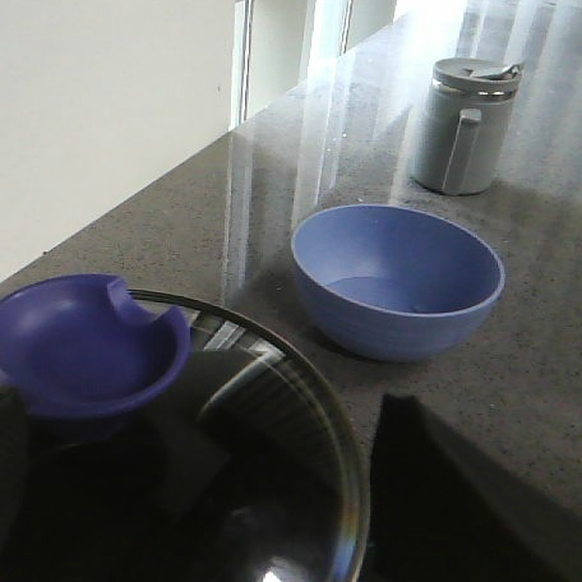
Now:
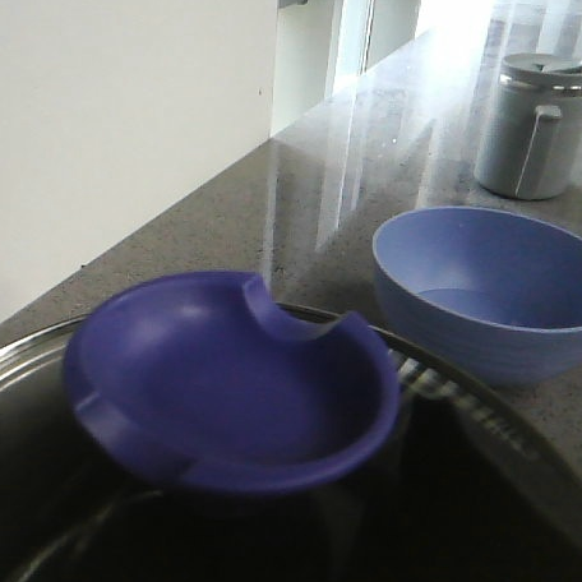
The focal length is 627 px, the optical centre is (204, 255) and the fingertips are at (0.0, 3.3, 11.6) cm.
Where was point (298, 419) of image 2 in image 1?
[127, 377]
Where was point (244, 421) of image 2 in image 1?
[93, 378]
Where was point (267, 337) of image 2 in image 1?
[120, 322]
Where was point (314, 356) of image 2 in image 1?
[148, 335]
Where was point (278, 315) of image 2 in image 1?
[130, 307]
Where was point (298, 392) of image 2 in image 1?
[133, 360]
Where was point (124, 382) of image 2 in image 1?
[11, 352]
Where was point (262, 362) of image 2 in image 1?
[114, 339]
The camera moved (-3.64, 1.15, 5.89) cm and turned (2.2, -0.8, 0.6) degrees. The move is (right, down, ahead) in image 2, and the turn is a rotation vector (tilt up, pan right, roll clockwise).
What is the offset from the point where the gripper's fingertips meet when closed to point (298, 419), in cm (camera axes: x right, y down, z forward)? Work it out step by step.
Match in image 1: (127, 377)
Lens distortion: small
Without the rotation = (127, 377) rotated by (-2.2, 0.8, -0.6) degrees = (137, 403)
Parallax in x = 137 − 298 = -161 px
Pixels from centre = 137 − 204 = -67 px
Depth = (focal length × move right − pixels from centre × move ahead) ÷ parallax = (627 × (-3.64) − (-67) × 5.89) ÷ (-161) = (-2282.28 − (-394.63)) ÷ (-161) = -1887.65 ÷ (-161) = 11.7 cm
Right of the camera = (x − centre x) × depth ÷ focal length = (298 − 204) × 11.7 ÷ 627 = 1.8 cm
Down from the camera = (y − centre y) × depth ÷ focal length = (419 − 255) × 11.7 ÷ 627 = 3.1 cm
From the fingertips = (right, down, depth) − fingertips = (1.8, 3.1, 11.7) − (0.0, 3.3, 11.6) = (1.8, -0.2, 0.1) cm
Between the fingers? yes
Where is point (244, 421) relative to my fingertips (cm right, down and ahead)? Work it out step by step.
Match in image 1: (93, 378)
Lens distortion: small
Without the rotation = (93, 378) rotated by (-2.2, 0.8, -0.6) degrees = (103, 404)
Parallax in x = 103 − 244 = -141 px
Pixels from centre = 103 − 204 = -101 px
Depth = (focal length × move right − pixels from centre × move ahead) ÷ parallax = (627 × (-3.64) − (-101) × 5.89) ÷ (-141) = (-2282.28 − (-594.89)) ÷ (-141) = -1687.39 ÷ (-141) = 12.0 cm
Right of the camera = (x − centre x) × depth ÷ focal length = (244 − 204) × 12.0 ÷ 627 = 0.8 cm
Down from the camera = (y − centre y) × depth ÷ focal length = (421 − 255) × 12.0 ÷ 627 = 3.2 cm
From the fingertips = (right, down, depth) − fingertips = (0.8, 3.2, 12.0) − (0.0, 3.3, 11.6) = (0.8, -0.1, 0.4) cm
Between the fingers? yes
